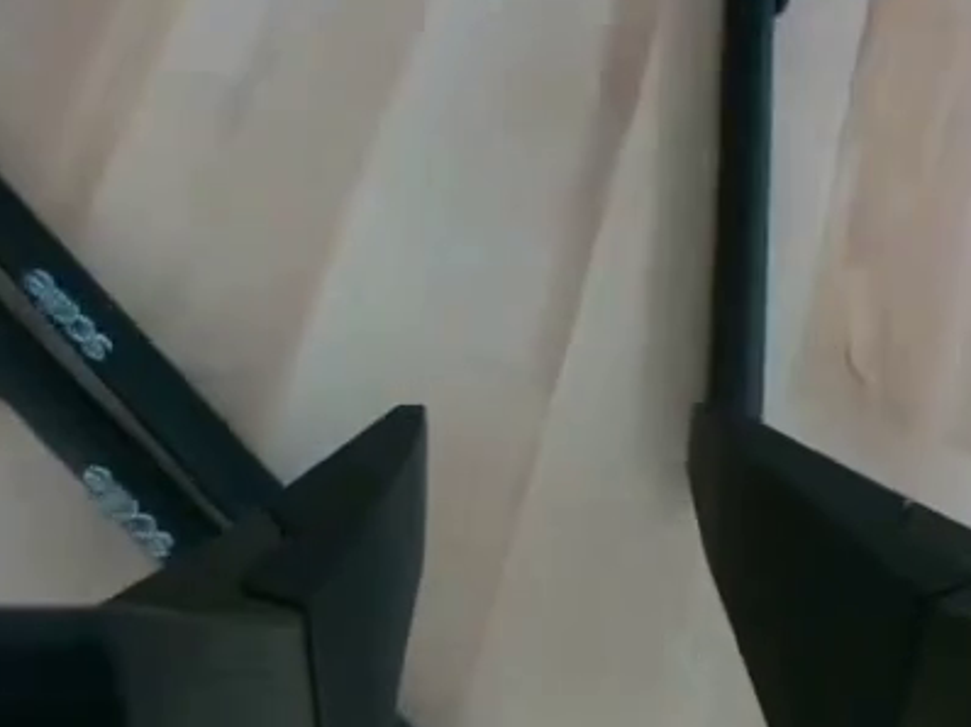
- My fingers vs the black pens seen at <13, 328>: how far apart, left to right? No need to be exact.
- left by 4 inches
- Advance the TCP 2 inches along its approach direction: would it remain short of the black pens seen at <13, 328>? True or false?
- false
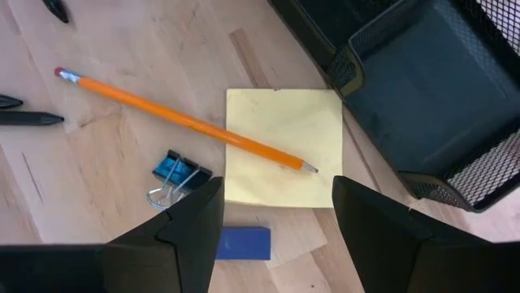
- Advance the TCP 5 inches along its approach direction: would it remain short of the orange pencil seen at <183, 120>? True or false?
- false
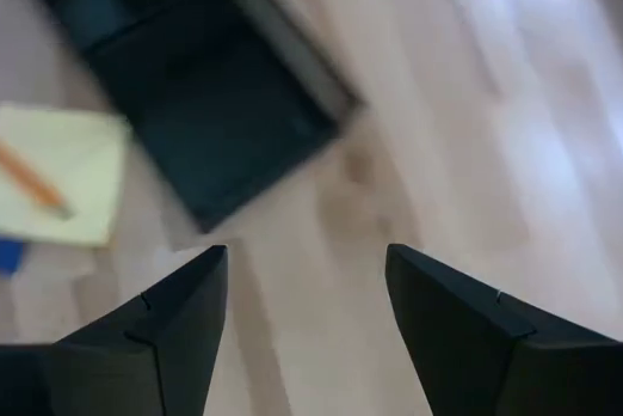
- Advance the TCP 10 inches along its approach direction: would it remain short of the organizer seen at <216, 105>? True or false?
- false
